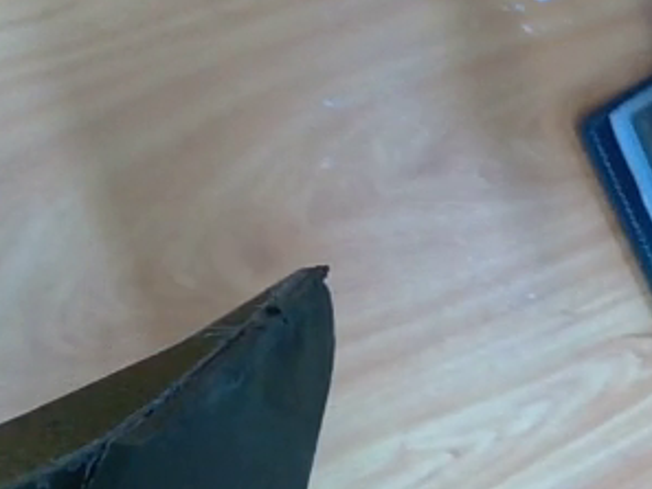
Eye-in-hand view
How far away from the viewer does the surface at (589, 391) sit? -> The depth is 31.8 cm.
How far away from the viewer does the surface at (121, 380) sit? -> The depth is 10.8 cm.
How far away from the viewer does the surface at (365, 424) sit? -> The depth is 30.3 cm.
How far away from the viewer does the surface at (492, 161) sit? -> The depth is 30.4 cm.
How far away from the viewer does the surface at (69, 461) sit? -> The depth is 8.4 cm.
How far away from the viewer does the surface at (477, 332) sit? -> The depth is 30.7 cm.
